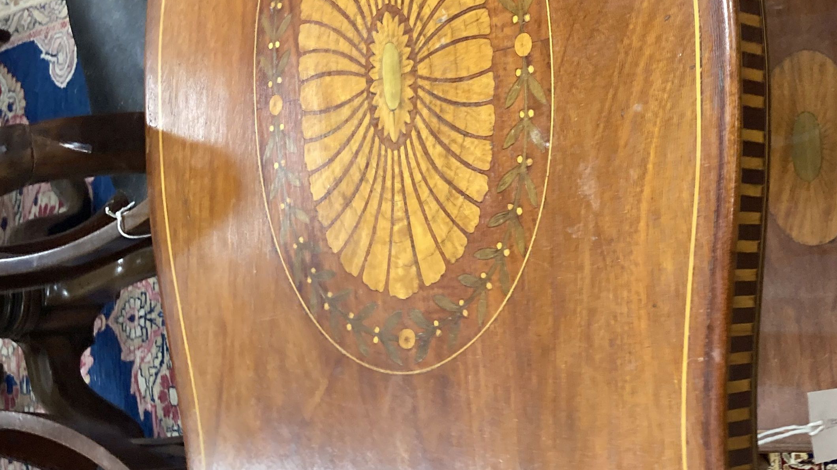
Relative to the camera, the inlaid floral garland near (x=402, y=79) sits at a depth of 90.9 cm.
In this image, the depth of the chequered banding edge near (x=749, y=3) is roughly 77.3 cm.
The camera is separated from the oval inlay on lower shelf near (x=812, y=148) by 118.6 cm.
